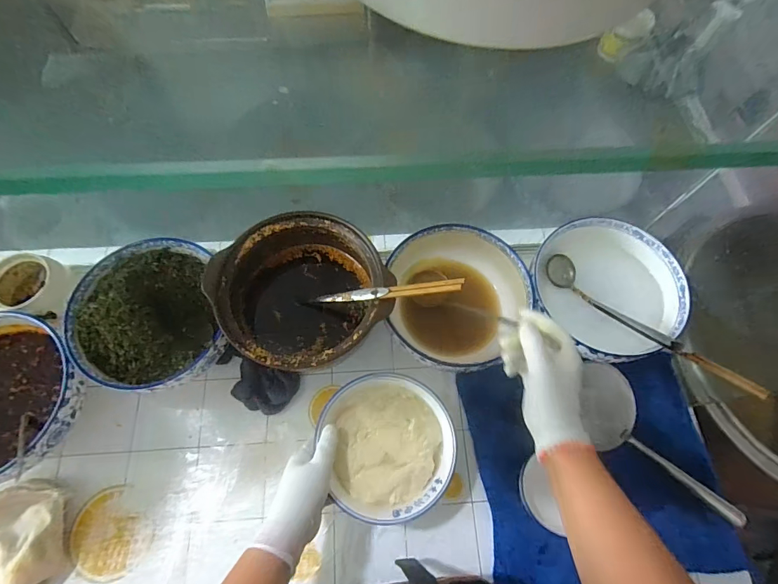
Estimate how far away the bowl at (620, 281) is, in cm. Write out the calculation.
Opposite edges: (535, 292), (690, 292)
Real span ≈ 25.4 cm
Apparent span = 690 − 535 = 155 px
Focal length ≈ 410 px
Distance = focal length × real span ÷ apparent span = 410 × 25.4 ÷ 155 = 67.2 cm
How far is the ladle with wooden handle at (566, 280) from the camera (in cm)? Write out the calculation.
Opposite edges: (548, 258), (763, 400)
Real span ≈ 38.4 cm
Apparent span = √((763 − 548)² + (400 − 258)²) = 258 px
Distance = focal length × real span ÷ apparent span = 410 × 38.4 ÷ 258 = 61.0 cm
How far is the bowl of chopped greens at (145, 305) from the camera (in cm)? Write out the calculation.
Opposite edges: (64, 339), (226, 339)
Real span ≈ 25.4 cm
Apparent span = 226 − 64 = 162 px
Distance = focal length × real span ÷ apparent span = 410 × 25.4 ÷ 162 = 64.3 cm
